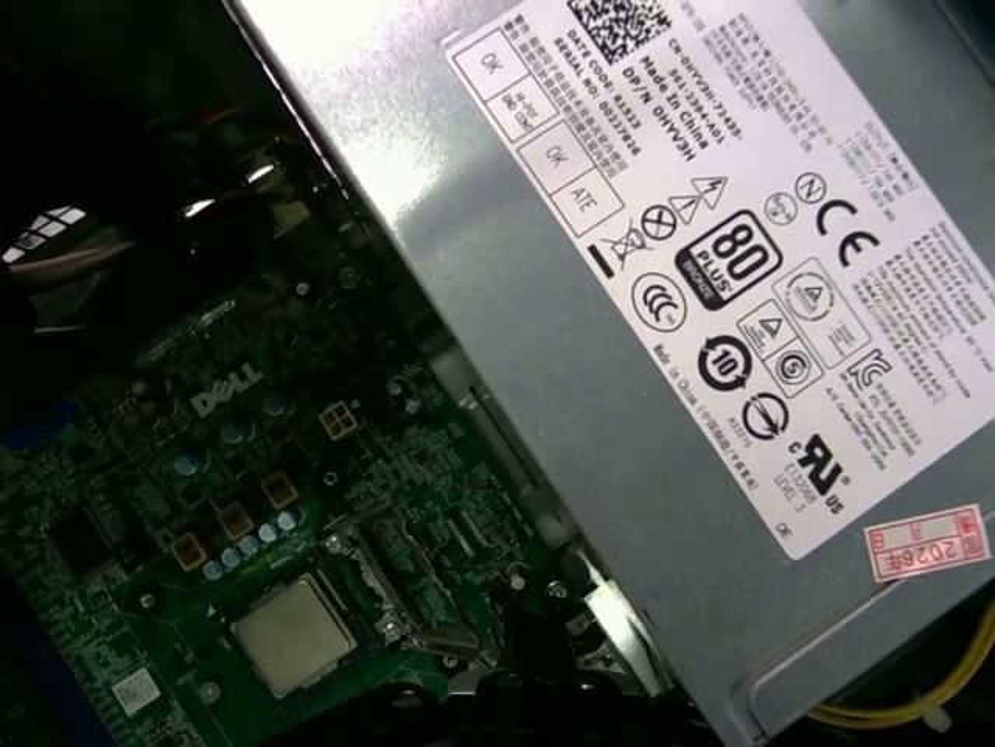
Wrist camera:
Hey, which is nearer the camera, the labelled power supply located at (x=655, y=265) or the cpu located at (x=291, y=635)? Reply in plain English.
The labelled power supply sits closer.
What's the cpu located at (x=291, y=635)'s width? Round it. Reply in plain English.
Looks like 3 centimetres.
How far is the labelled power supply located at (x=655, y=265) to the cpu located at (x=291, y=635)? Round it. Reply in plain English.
They're about 19 centimetres apart.
